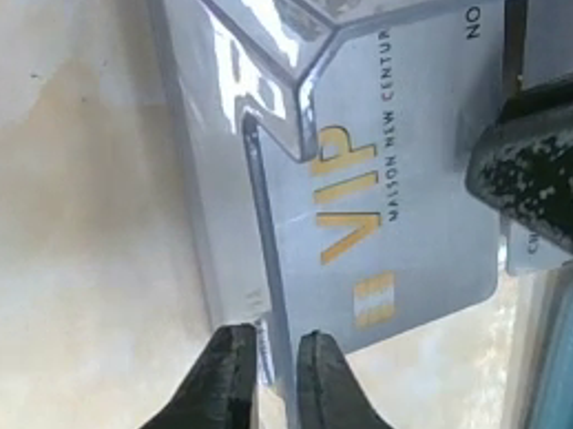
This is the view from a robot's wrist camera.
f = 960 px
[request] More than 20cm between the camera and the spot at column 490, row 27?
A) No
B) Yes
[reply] A
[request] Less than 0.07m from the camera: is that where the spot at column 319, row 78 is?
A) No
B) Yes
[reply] A
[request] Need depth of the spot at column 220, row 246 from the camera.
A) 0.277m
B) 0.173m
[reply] B
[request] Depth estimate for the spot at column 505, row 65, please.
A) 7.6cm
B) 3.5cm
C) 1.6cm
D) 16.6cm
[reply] D
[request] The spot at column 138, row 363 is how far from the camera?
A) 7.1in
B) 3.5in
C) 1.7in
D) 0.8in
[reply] A
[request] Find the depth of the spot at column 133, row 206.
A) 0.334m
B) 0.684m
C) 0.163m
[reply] C
